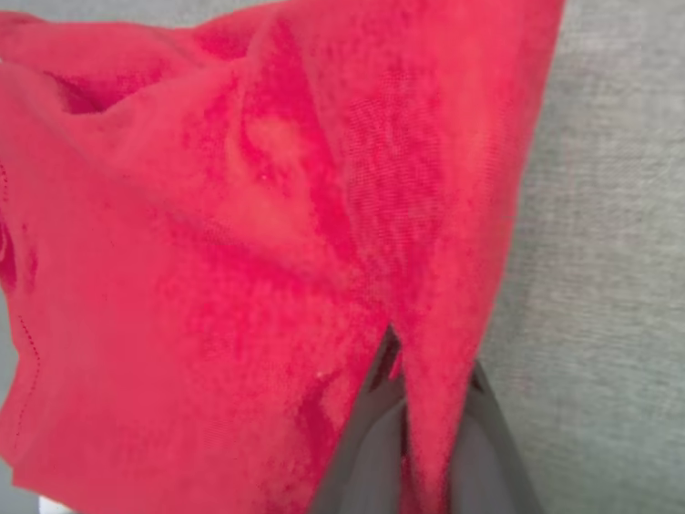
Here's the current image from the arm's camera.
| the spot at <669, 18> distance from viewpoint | 0.094 meters |
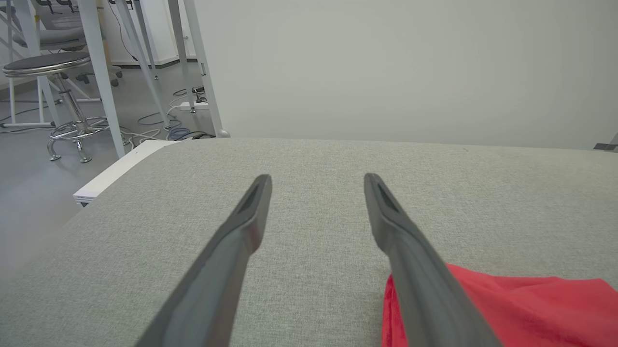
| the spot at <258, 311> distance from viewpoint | 0.208 meters |
